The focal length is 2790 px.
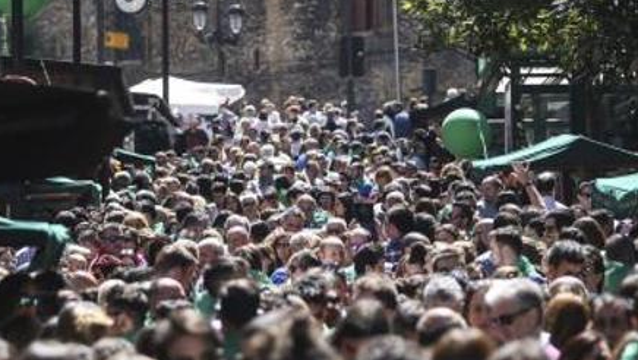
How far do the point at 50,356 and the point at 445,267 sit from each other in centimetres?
754

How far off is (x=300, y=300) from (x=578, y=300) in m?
1.13

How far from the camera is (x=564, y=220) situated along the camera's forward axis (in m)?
19.4

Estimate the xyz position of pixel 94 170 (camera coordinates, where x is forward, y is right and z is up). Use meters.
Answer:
(14.86, -1.19, 0.05)

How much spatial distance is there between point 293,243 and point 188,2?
2384 inches

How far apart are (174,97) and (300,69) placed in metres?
19.3

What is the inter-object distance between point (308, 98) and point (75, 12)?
48.3m

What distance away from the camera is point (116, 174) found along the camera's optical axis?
107ft

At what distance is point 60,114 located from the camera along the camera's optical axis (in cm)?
1163

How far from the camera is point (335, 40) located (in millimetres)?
75896

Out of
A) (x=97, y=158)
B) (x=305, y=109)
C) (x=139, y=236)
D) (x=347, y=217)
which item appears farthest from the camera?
(x=305, y=109)

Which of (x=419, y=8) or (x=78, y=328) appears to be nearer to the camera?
(x=78, y=328)

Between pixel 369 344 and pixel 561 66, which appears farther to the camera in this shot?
pixel 561 66

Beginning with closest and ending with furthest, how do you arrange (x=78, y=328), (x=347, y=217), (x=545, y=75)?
(x=78, y=328)
(x=347, y=217)
(x=545, y=75)

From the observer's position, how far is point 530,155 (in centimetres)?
2704

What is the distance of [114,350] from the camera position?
8693 millimetres

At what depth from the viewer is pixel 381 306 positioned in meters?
9.45

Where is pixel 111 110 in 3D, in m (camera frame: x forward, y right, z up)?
(11.91, -0.88, 0.30)

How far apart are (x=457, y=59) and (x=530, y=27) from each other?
1418 inches

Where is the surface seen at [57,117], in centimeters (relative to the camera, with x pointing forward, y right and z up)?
(1162, -108, 26)

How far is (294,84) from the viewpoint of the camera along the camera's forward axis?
76558 mm

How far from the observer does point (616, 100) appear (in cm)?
3546

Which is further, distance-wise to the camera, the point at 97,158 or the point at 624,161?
the point at 624,161
